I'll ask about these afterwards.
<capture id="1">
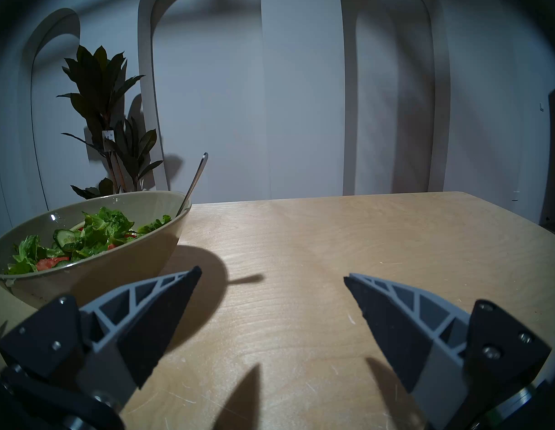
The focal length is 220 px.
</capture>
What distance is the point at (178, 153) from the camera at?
159 centimetres

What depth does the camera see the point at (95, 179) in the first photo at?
143 centimetres

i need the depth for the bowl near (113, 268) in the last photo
14 centimetres

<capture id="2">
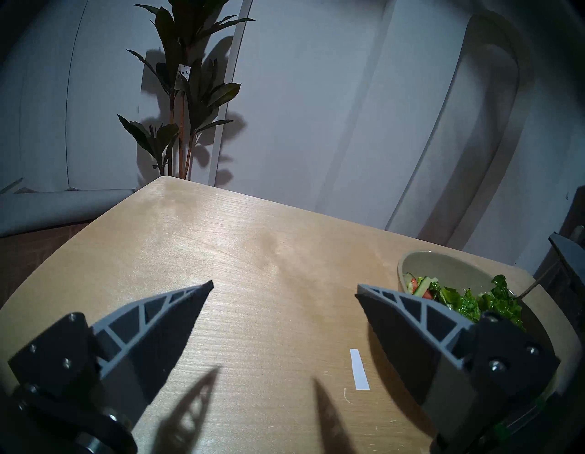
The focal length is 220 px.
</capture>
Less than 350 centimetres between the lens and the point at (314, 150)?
yes

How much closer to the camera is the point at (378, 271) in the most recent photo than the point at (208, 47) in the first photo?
99 centimetres

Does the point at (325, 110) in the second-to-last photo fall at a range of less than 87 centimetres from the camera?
no

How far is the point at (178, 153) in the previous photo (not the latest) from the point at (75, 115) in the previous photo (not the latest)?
93 centimetres

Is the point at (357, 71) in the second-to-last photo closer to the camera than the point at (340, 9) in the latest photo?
no

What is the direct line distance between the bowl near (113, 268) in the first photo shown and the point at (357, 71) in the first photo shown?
182 centimetres

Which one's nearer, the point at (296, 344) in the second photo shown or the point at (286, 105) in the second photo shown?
the point at (296, 344) in the second photo shown

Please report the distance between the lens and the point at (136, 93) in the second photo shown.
131 centimetres

